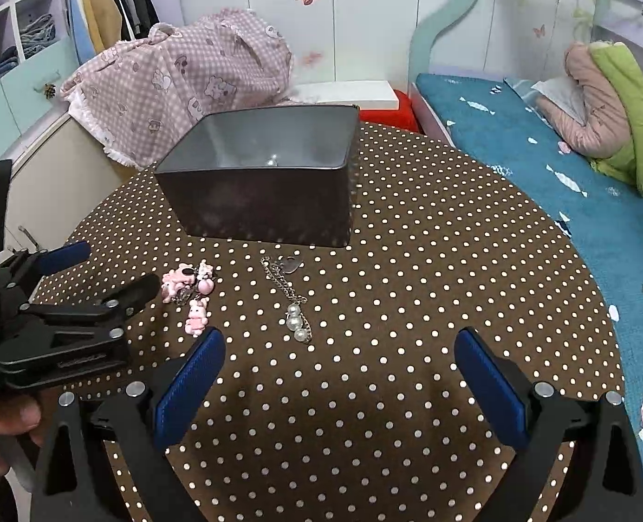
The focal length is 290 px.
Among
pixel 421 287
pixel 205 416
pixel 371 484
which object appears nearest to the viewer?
pixel 371 484

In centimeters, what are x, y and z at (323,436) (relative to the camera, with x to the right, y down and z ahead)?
(0.0, 9.3, 13.1)

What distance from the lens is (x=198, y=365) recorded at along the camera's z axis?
0.289 ft

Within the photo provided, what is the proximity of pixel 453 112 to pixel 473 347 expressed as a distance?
1085 mm

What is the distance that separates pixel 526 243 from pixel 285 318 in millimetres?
194

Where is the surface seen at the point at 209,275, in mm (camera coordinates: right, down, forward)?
(-81, 11, 195)

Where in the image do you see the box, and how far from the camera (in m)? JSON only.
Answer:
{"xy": [265, 198], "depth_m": 0.178}

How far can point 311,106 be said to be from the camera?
20.9cm

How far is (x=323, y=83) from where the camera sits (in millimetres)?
1229

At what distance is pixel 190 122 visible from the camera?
0.675 meters

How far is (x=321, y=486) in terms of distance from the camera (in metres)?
0.114

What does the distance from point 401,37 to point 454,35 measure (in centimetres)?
27.2

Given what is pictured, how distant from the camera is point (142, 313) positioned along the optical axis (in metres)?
0.186

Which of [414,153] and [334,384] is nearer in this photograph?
[334,384]

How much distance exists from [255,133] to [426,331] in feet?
0.706

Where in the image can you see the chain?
[289,291]

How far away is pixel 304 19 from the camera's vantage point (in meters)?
0.983

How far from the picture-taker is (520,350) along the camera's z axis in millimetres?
141

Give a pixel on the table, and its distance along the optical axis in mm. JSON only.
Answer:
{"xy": [432, 272], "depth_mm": 185}

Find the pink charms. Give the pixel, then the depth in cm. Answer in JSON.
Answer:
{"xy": [191, 291], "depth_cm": 19.2}

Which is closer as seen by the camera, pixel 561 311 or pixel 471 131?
pixel 561 311
